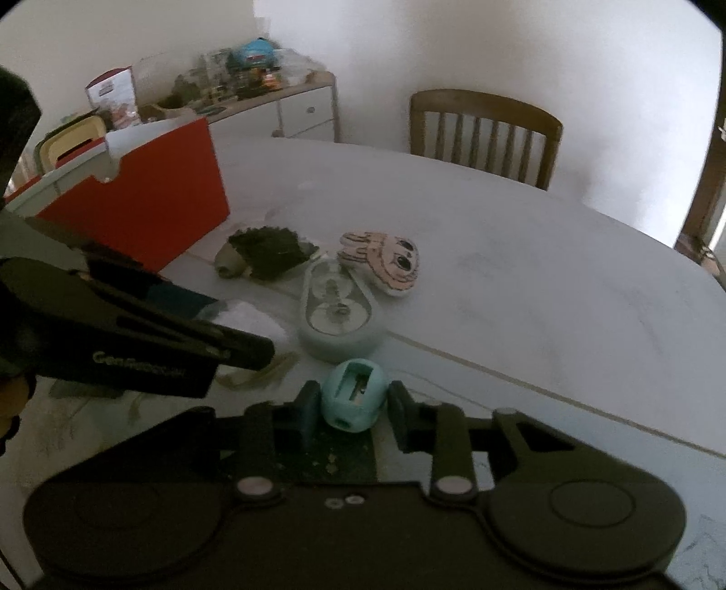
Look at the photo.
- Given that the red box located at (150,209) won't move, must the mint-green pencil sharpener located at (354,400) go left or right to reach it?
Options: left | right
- left
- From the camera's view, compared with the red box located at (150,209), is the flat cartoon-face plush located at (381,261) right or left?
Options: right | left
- right
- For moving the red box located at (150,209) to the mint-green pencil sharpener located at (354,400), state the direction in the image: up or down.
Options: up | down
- down
